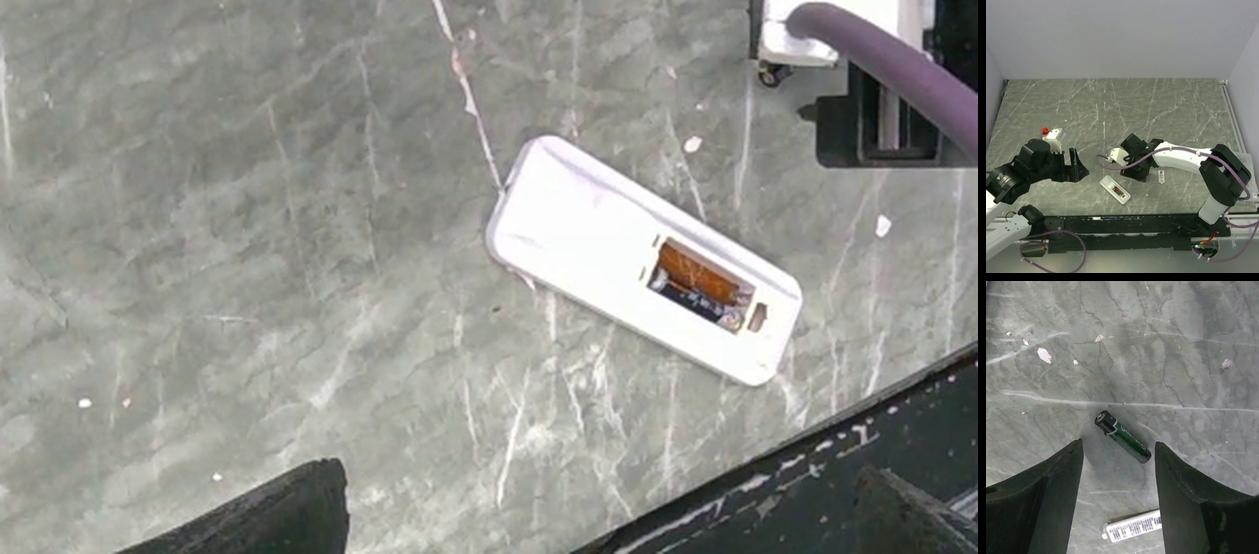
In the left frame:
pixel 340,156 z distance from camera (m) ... 0.32
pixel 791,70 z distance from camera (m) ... 0.38
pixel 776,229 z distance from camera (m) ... 0.38
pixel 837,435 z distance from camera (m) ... 0.39
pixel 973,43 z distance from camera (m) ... 0.25
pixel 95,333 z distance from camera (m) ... 0.30
